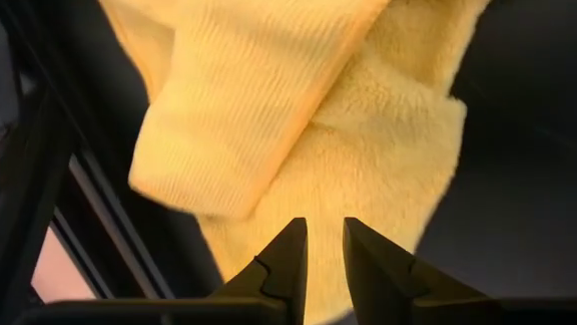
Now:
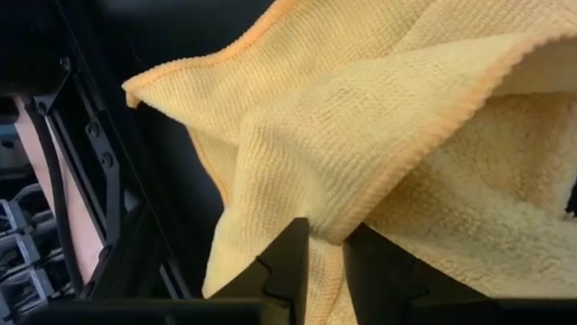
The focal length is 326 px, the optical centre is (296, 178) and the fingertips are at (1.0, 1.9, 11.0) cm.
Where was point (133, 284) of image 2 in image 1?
[39, 176]
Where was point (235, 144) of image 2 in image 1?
[168, 24]
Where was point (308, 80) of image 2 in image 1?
out of view
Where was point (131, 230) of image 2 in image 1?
[33, 109]
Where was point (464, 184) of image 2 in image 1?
[378, 66]
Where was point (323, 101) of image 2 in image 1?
out of view
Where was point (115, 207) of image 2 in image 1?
[8, 81]
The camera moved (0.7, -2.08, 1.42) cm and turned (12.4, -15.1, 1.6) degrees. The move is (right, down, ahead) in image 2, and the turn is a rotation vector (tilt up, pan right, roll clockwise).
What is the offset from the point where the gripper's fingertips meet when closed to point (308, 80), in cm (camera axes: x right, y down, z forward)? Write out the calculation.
Same point in image 1: out of view, so can't triangulate
Estimated depth: about 12.7 cm
Right of the camera = (x - centre x) * depth / focal length = (308 - 296) * 12.7 / 326 = 0.5 cm
Down from the camera = (y - centre y) * depth / focal length = (80 - 178) * 12.7 / 326 = -3.8 cm
From the fingertips = (right, down, depth) - fingertips = (0.5, -3.8, 12.7) - (1.0, 1.9, 11.0) = (-0.5, -5.7, 1.7) cm
Is that point where the fingertips would close? no
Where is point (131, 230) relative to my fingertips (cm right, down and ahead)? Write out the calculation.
Same point in image 1: (33, 109)
Lens distortion: small
Corrected for the turn = (33, 109) rotated by (-12.4, 15.1, -1.6) degrees = (155, 191)
Disparity in y = 191 - 230 = -39 px
Pixels from centre = 191 - 178 = 13 px
Depth = (focal length * move down - pixels from centre * move ahead) / disparity = (326 * (-2.08) - 13 * 1.42) / (-39) = (-678.08 - 18.46) / (-39) = -696.54 / (-39) = 17.9 cm
Right of the camera = (x - centre x) * depth / focal length = (131 - 296) * 17.9 / 326 = -9.1 cm
Down from the camera = (y - centre y) * depth / focal length = (230 - 178) * 17.9 / 326 = 2.9 cm
From the fingertips = (right, down, depth) - fingertips = (-9.1, 2.9, 17.9) - (1.0, 1.9, 11.0) = (-10.1, 1.0, 6.9) cm
Is that point where the fingertips would close? no
